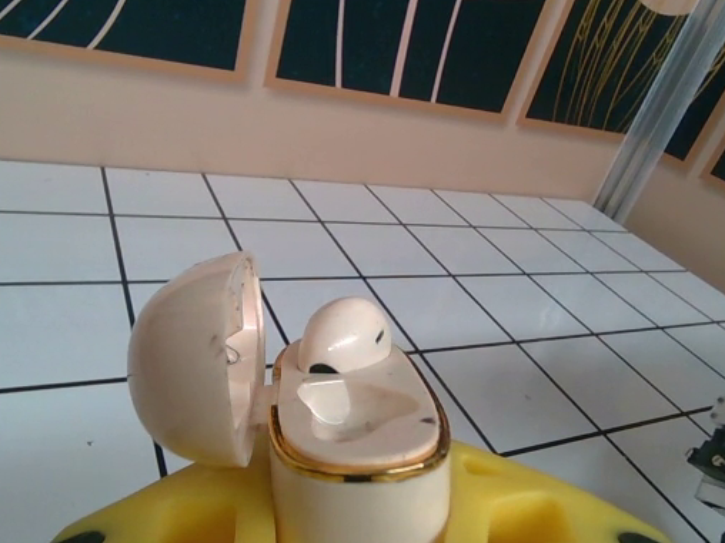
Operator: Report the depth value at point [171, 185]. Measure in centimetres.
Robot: 54.8 cm
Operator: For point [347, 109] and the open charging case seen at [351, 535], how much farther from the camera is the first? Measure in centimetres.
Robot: 56.7 cm
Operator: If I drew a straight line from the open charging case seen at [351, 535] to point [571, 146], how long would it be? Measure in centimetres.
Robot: 83.9 cm
